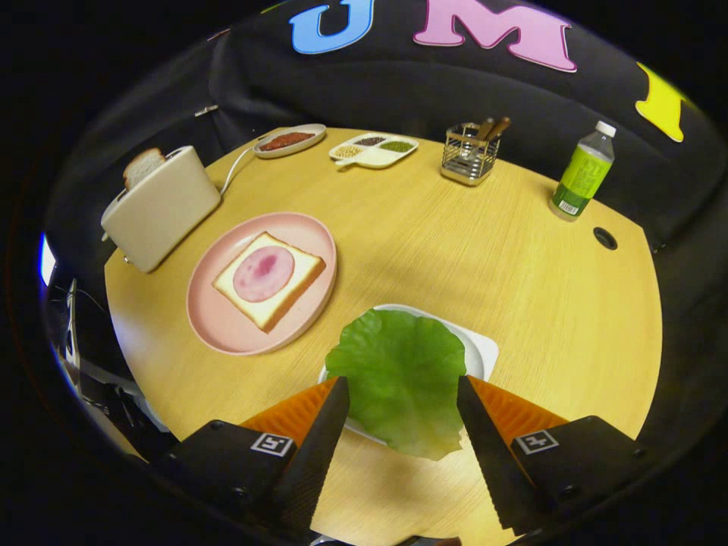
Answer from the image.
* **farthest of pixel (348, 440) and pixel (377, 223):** Pixel (377, 223).
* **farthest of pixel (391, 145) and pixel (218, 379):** Pixel (391, 145).
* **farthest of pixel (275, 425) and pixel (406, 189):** Pixel (406, 189).
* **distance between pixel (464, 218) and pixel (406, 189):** 115 mm.
